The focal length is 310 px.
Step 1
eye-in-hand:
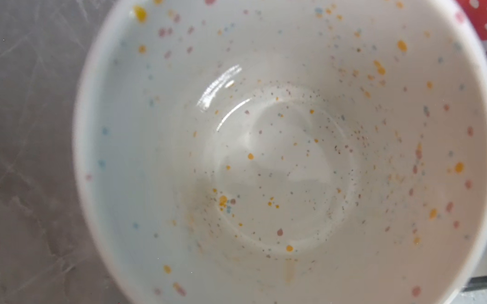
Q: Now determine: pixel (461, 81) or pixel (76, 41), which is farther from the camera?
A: Pixel (76, 41).
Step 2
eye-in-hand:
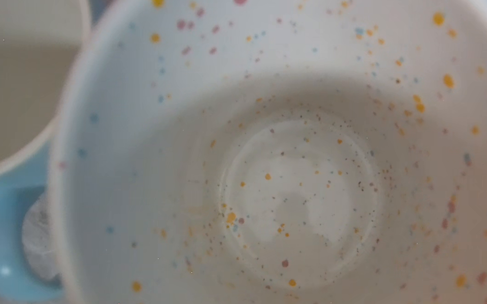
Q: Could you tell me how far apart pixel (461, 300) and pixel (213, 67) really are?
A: 7.7 centimetres.
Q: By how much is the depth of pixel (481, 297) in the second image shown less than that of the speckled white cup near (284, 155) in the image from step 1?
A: 9.3 centimetres.
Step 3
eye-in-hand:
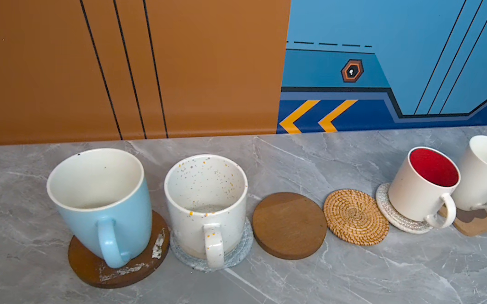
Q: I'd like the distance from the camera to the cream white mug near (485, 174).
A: 40.1 centimetres.
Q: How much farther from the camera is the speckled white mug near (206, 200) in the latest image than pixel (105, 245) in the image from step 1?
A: 35.8 centimetres.
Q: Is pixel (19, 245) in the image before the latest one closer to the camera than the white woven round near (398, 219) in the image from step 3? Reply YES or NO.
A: YES.
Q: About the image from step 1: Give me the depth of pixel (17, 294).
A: 16.9 centimetres.
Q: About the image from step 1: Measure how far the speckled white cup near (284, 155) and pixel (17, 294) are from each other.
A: 14.3 centimetres.
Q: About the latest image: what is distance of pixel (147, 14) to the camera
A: 49.0 centimetres.
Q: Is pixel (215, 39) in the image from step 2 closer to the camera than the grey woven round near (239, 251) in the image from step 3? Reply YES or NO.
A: YES.
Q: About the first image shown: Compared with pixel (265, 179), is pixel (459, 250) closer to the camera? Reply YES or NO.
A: YES.
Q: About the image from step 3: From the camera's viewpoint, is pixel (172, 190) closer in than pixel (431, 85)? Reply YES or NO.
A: YES.
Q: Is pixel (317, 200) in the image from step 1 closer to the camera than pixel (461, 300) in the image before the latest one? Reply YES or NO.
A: NO.
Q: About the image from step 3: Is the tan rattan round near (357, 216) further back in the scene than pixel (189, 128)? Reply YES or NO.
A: NO.
